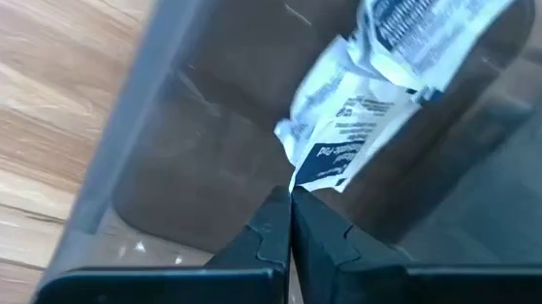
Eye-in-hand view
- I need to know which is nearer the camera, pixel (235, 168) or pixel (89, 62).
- Pixel (89, 62).
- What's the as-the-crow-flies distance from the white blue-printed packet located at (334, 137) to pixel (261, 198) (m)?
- Approximately 0.053 m.
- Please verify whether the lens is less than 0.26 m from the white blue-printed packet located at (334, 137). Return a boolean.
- True
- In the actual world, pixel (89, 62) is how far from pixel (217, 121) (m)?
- Approximately 0.053 m.
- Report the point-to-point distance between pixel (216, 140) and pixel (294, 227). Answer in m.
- Approximately 0.064 m.
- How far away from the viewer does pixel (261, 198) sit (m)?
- Approximately 0.160 m.
